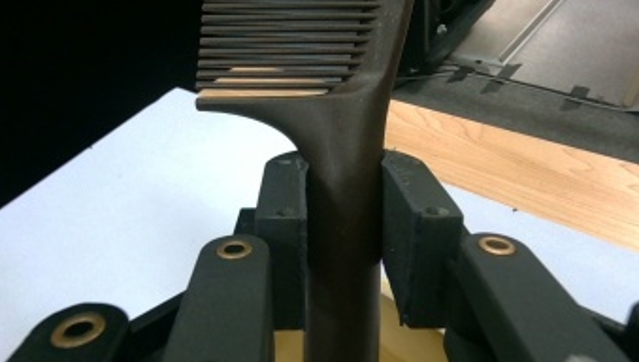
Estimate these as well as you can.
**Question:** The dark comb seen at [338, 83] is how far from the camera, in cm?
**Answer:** 9.6cm or so.

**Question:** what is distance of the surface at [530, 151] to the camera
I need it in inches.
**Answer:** Depth: 14.0in.

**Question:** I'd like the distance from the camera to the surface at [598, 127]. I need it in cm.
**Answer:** 130.3cm.

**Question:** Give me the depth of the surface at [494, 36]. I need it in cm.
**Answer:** 180.4cm from the camera.

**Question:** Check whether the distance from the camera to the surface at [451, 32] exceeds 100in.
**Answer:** no

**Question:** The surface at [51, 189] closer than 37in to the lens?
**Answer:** yes

